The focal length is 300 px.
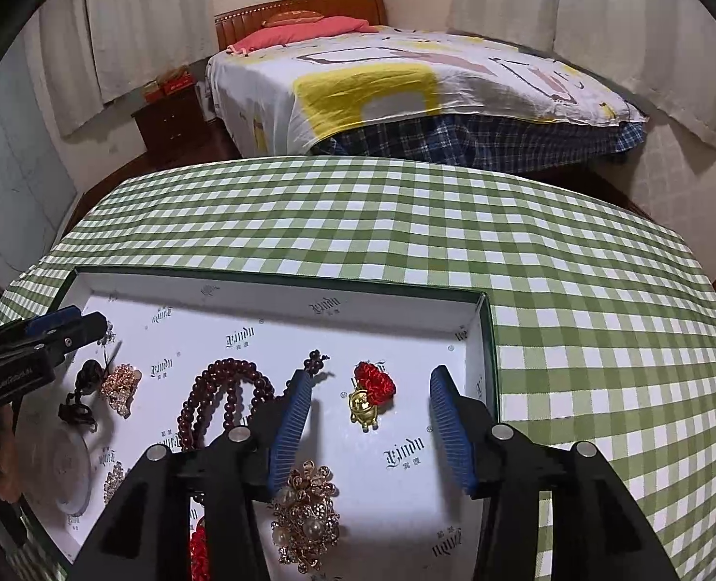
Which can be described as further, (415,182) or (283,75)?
(283,75)

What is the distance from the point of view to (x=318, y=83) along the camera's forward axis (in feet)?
1.02

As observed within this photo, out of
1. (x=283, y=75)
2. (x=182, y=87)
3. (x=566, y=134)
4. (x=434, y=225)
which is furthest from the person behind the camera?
(x=182, y=87)

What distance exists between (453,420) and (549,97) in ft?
2.50

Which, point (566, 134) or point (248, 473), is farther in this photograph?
point (566, 134)

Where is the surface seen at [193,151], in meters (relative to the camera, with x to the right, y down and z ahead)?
(-1.144, -0.967, 1.655)

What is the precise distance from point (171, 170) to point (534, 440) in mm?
542

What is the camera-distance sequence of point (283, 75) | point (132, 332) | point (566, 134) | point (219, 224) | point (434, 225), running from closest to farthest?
point (132, 332), point (434, 225), point (219, 224), point (283, 75), point (566, 134)

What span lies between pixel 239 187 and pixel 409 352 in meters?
0.27

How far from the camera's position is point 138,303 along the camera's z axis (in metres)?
0.18

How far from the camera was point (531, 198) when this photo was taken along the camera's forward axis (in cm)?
25.6

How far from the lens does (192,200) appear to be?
30.5cm

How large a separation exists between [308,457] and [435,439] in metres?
0.06

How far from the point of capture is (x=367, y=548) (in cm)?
9.0

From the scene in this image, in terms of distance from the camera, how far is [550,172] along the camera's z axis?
0.66 meters

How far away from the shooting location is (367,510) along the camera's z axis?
0.10m

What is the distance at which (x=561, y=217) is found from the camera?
24.0 cm

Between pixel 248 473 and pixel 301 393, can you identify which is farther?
pixel 301 393

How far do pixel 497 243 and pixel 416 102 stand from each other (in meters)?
0.28

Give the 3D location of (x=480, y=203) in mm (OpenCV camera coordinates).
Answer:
(114, -82, 253)

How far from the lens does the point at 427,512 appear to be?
0.322 feet

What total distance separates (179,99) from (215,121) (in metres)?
0.39

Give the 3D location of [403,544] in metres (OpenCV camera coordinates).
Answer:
(0.018, 0.107, 0.090)
